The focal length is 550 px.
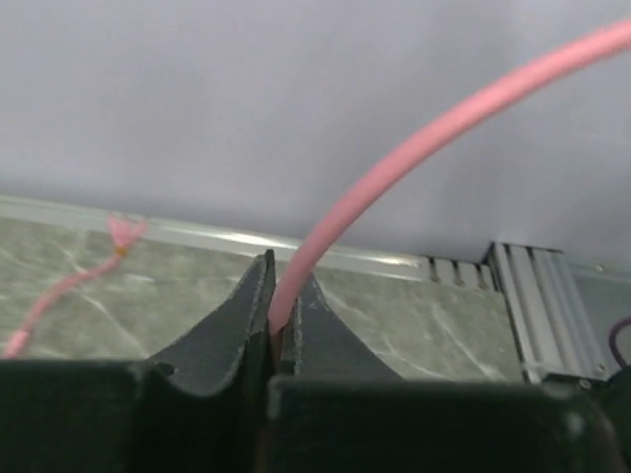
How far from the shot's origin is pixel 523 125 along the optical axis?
0.587 metres

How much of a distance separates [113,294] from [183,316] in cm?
7.7

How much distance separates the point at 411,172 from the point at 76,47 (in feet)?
1.268

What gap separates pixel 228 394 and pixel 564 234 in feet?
2.305

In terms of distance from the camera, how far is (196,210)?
0.693 metres

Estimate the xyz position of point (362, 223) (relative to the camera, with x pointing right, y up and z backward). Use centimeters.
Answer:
(5.9, 1.7, -69.1)

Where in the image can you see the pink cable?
(424, 145)

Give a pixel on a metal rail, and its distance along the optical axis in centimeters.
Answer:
(537, 293), 65.2 centimeters

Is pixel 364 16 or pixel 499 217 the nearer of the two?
pixel 364 16

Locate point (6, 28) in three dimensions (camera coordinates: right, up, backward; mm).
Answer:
(-316, 212, -543)

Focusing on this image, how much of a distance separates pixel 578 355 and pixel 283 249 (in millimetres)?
342

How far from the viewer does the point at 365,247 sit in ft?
2.351

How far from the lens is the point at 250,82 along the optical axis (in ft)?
1.866

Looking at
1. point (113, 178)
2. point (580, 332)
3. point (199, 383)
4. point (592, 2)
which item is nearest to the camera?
point (199, 383)

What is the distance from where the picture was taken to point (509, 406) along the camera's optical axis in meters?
0.036

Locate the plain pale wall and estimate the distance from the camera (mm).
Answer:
(283,3), 510 mm

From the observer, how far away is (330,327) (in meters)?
0.101

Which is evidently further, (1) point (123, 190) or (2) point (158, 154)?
(1) point (123, 190)

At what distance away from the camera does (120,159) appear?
647 mm

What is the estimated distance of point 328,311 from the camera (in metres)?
0.110
